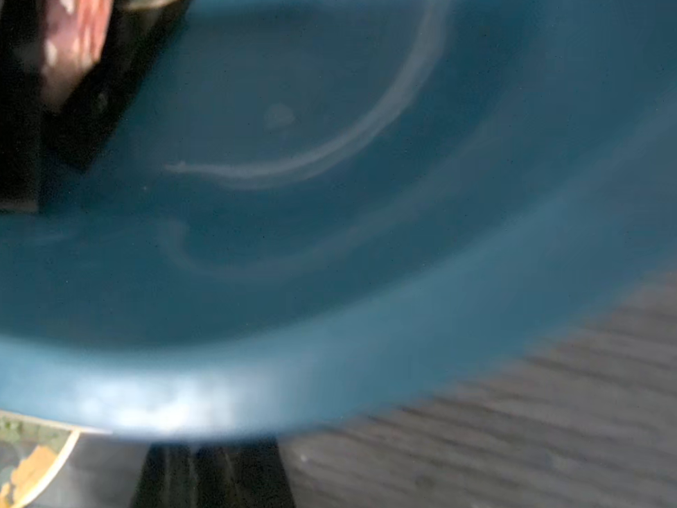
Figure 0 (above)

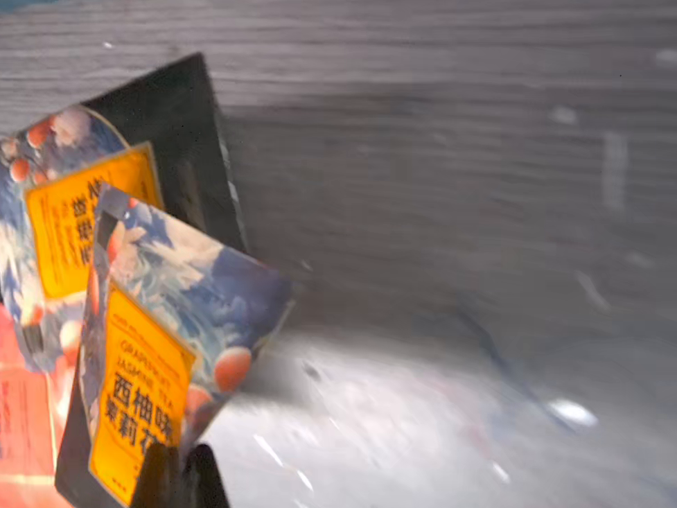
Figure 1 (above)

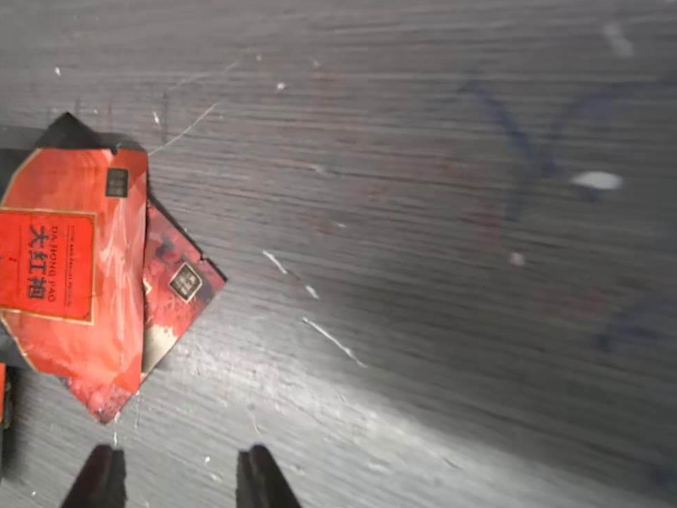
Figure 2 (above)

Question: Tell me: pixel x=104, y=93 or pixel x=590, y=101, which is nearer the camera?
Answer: pixel x=590, y=101

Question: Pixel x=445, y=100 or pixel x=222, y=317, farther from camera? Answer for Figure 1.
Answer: pixel x=445, y=100

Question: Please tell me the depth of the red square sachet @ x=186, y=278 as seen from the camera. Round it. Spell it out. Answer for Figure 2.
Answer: fifteen centimetres

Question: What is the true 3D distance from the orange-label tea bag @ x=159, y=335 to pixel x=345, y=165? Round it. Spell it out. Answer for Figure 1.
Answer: seven centimetres

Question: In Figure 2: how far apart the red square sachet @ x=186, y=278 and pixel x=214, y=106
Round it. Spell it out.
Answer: six centimetres

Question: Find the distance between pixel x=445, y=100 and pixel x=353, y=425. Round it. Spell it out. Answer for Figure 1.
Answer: nine centimetres

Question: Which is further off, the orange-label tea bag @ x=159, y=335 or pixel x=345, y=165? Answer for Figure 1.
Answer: pixel x=345, y=165

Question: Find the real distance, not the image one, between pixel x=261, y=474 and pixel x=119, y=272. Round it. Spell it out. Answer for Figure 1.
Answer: nine centimetres

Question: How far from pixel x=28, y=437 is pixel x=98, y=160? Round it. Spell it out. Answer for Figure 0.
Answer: six centimetres

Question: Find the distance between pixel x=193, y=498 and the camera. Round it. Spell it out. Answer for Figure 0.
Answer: eight centimetres

